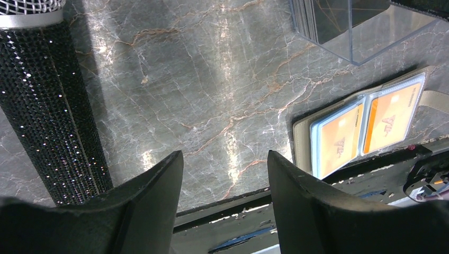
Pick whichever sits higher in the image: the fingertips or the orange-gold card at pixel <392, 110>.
the orange-gold card at pixel <392, 110>
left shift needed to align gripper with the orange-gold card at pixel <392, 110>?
no
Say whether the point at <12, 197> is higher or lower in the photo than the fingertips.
lower
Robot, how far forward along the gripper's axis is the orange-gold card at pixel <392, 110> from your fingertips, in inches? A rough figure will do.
4
